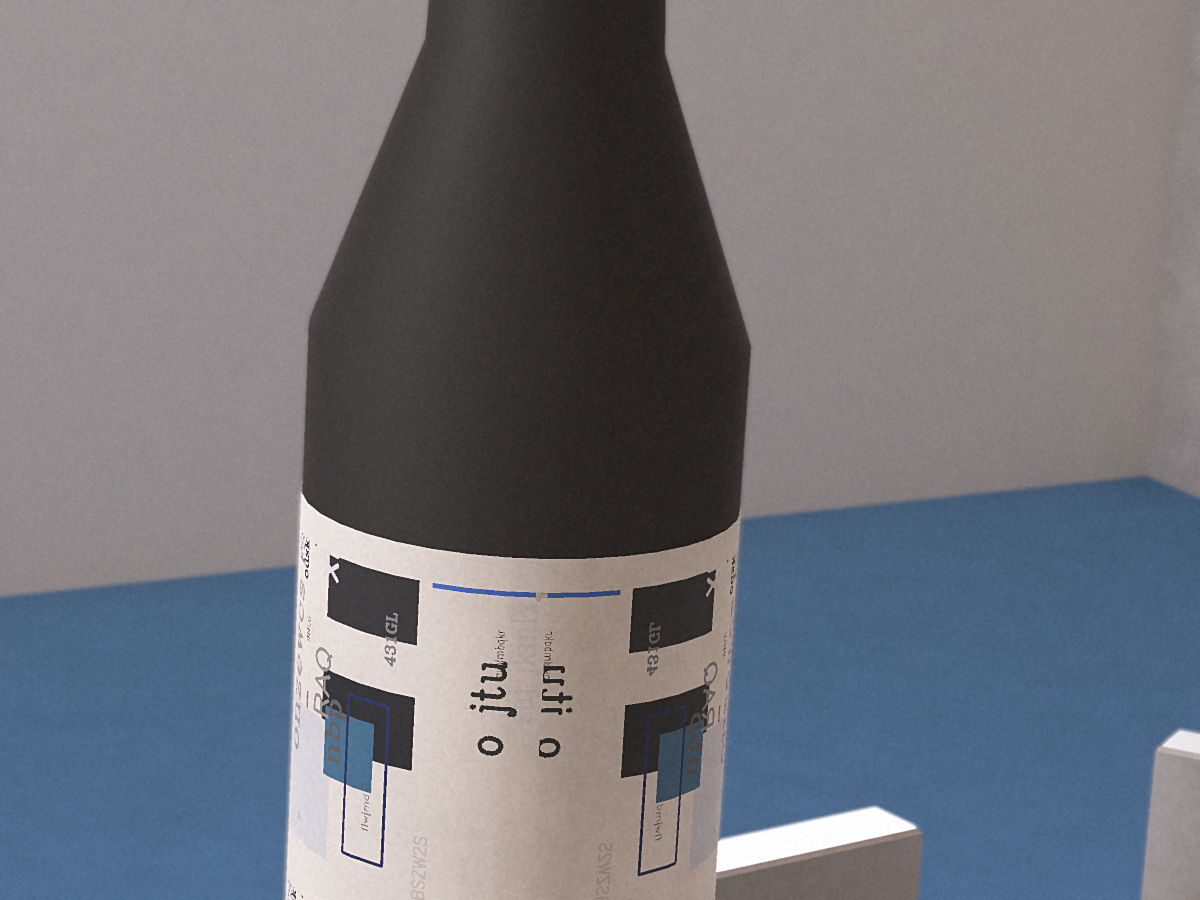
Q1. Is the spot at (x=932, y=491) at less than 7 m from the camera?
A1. yes

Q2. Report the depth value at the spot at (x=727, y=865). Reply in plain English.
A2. Approximately 0.73 m.

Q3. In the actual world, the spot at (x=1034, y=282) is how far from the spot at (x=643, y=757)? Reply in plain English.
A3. Best guess: 4.38 m.

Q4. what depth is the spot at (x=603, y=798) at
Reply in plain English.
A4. Approximately 0.53 m.

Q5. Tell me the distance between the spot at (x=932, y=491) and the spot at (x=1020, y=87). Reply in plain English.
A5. About 0.50 m.

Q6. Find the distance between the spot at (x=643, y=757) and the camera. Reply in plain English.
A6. Roughly 0.53 m.

